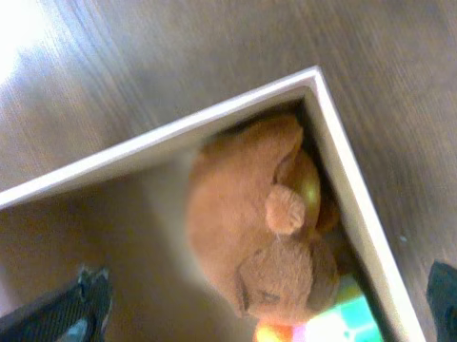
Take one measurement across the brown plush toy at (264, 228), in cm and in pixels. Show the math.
Physical span ≈ 11.1 cm
Edge pixels: (225, 137), (304, 320)
Span in pixels = √((304 - 225)² + (320 - 137)²) = 199 px
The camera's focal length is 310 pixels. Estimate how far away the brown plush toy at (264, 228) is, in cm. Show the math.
Depth = focal length × physical span / span in pixels = 310 × 11.1 / 199 = 17.3 cm
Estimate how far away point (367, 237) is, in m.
0.154
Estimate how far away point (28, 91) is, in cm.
24.4
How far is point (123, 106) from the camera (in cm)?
24.4
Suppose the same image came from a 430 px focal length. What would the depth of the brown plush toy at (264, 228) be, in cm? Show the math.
Depth = focal length × physical span / span in pixels = 430 × 11.1 / 199 = 24.0 cm
